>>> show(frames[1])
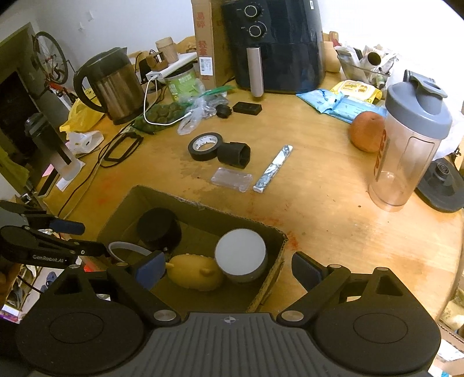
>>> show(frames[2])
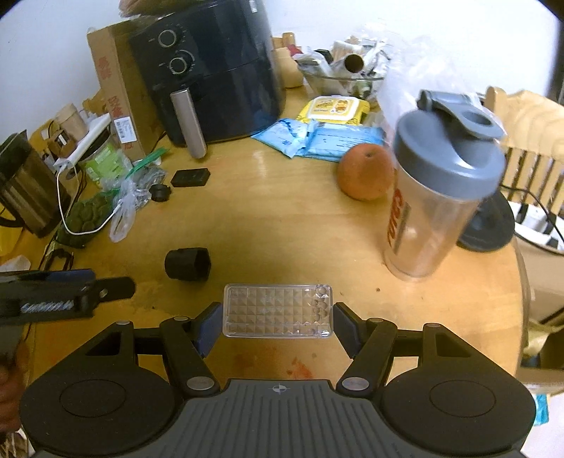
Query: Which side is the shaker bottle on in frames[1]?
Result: left
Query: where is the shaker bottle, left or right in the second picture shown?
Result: right
